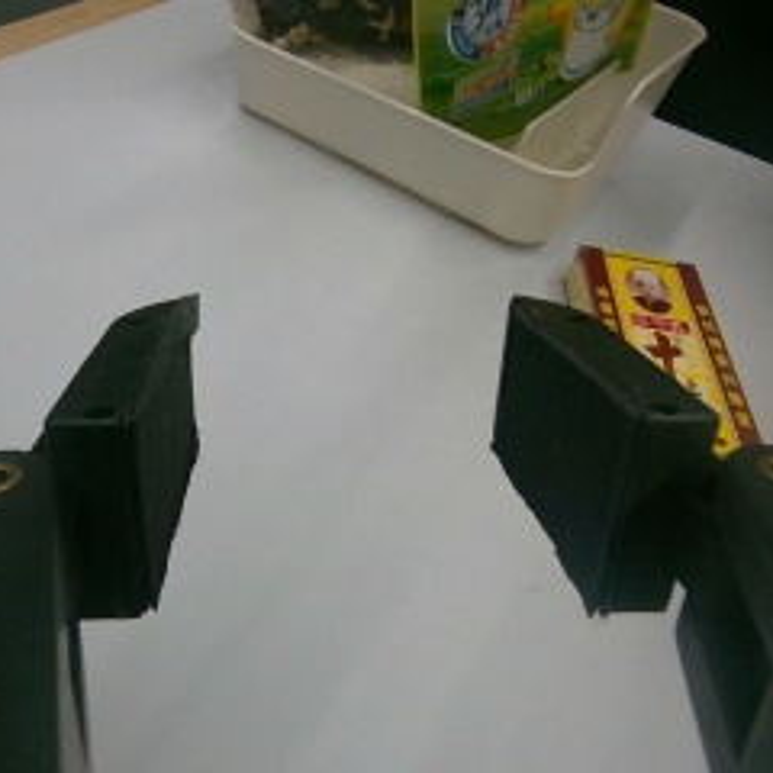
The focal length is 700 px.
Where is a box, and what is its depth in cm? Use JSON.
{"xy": [642, 294], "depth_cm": 32.5}
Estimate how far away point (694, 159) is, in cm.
46.9
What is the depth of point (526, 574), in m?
0.248
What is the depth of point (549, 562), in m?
0.252
